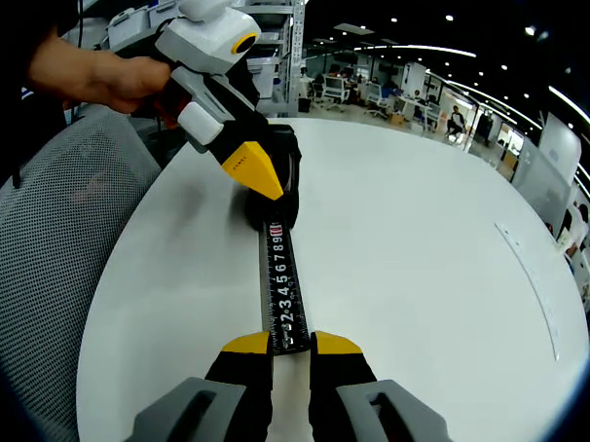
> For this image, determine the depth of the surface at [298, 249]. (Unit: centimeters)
17.7 cm from the camera.
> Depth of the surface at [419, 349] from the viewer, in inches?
Roughly 4.4 in from the viewpoint.
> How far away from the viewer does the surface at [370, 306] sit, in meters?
I'd say 0.141 m.
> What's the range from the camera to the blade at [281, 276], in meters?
Roughly 0.146 m from the viewpoint.
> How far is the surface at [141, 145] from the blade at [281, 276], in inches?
I get 12.7 in.
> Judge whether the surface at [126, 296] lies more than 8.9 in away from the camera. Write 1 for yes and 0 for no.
0
